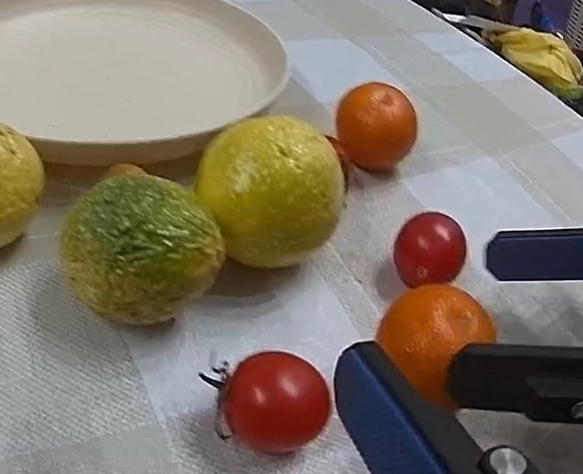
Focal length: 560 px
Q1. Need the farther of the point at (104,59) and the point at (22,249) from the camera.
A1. the point at (104,59)

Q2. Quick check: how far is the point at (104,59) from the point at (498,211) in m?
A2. 0.27 m

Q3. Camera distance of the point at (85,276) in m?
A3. 0.17 m

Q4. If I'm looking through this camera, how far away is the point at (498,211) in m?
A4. 0.32 m

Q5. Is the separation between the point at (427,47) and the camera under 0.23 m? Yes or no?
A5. no

